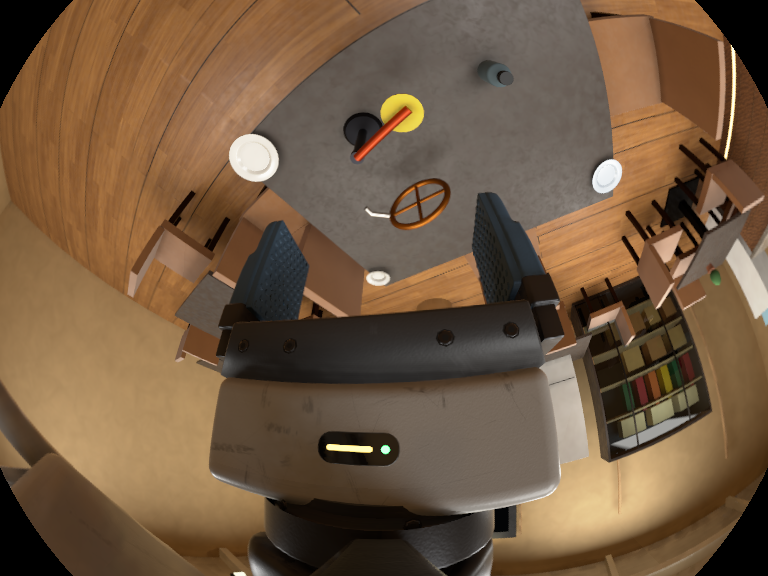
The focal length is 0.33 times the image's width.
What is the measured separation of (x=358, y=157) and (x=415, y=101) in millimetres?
195

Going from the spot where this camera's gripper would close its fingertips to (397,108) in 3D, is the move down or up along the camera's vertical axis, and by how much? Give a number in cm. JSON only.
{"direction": "up", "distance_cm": 37.8}

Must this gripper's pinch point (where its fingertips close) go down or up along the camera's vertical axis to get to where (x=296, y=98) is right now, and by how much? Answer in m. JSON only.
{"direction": "up", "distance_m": 0.552}

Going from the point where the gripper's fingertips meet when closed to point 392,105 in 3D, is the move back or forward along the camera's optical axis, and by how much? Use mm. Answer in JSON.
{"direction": "forward", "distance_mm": 346}

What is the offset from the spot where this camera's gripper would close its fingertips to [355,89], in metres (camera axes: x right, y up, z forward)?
(-0.083, 0.556, 0.464)

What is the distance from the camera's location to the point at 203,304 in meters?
1.613

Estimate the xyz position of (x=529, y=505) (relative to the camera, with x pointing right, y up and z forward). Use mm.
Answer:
(2529, -3780, 2769)

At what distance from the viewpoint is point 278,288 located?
112mm

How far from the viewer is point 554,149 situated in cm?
69.5

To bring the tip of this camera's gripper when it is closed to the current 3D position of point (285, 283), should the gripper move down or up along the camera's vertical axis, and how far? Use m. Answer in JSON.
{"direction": "down", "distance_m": 0.027}

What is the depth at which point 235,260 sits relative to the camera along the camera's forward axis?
1.186 meters

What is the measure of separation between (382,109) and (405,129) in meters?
0.075

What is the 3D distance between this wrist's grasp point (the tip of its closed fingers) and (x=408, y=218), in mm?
930

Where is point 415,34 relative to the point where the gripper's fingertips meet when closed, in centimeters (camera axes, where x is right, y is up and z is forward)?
(8.6, 65.9, 31.7)

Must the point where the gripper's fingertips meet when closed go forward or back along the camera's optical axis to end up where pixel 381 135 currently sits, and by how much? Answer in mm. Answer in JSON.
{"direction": "forward", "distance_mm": 391}

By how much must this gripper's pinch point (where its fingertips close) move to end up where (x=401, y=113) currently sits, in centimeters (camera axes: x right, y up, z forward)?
(4.0, 35.7, 34.6)

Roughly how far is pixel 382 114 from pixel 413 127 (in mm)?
80

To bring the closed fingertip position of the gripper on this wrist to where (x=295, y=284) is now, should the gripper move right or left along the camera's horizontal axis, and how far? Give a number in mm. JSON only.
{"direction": "left", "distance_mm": 46}

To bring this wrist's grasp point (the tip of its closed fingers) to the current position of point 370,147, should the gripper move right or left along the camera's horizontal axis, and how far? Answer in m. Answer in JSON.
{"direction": "left", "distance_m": 0.031}

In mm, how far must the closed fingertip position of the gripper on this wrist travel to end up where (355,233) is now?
989
